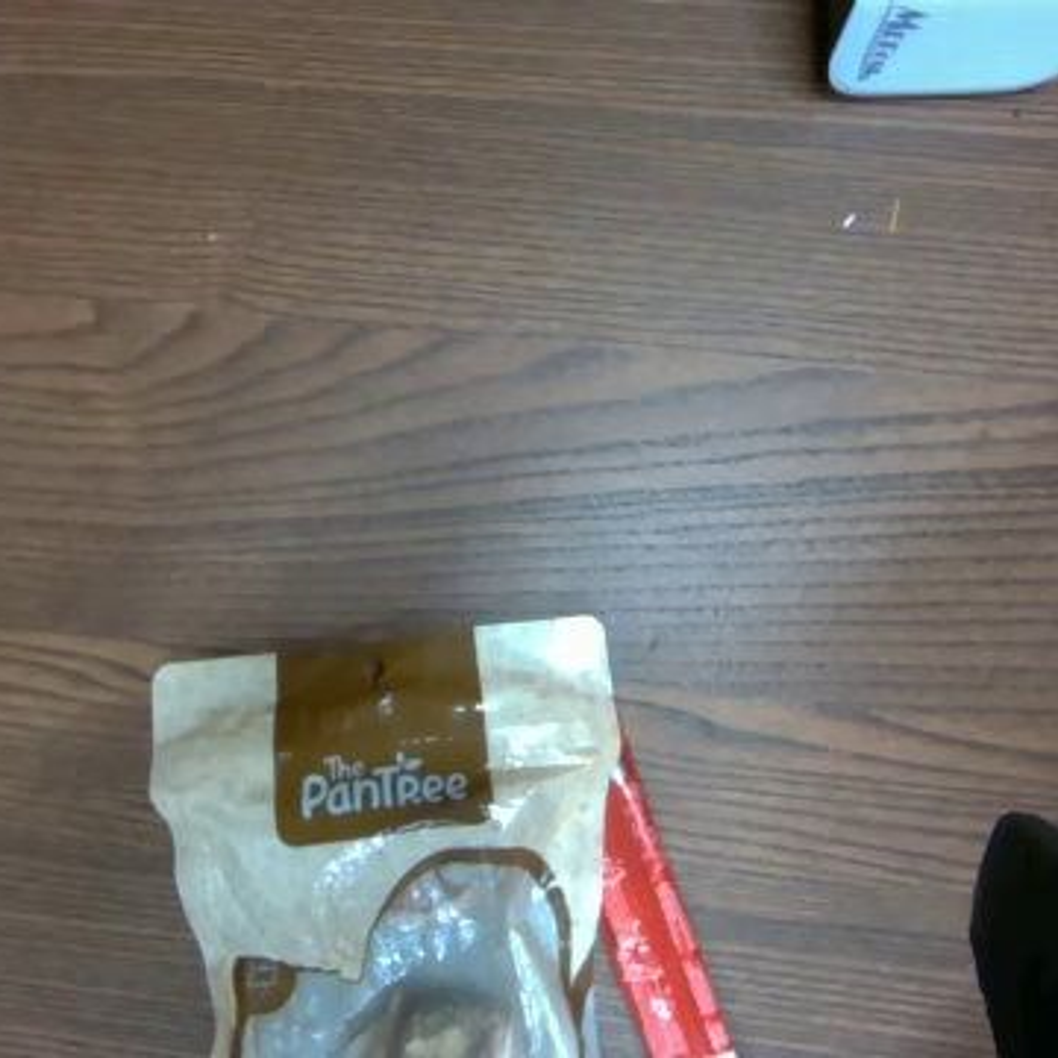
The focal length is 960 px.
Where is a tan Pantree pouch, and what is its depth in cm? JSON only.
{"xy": [383, 774], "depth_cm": 30.7}
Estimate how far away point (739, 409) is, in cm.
34.2
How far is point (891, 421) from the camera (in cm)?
34.0
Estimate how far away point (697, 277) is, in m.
0.347
